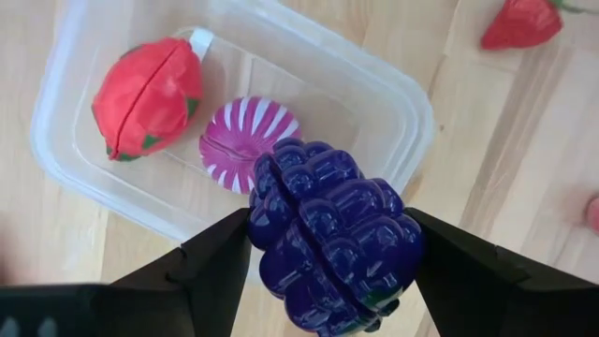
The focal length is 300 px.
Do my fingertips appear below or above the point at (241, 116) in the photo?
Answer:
Below.
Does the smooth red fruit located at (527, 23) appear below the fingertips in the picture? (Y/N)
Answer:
N.
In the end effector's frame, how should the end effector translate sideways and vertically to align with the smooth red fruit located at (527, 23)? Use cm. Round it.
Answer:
11 cm right; 7 cm up.
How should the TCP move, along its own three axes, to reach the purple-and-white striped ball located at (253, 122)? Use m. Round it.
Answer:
0.03 m left; 0.03 m up; 0.06 m forward.
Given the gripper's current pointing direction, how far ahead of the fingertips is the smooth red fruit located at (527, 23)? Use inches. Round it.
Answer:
3 in.
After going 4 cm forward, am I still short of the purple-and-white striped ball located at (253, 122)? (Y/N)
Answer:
Y.
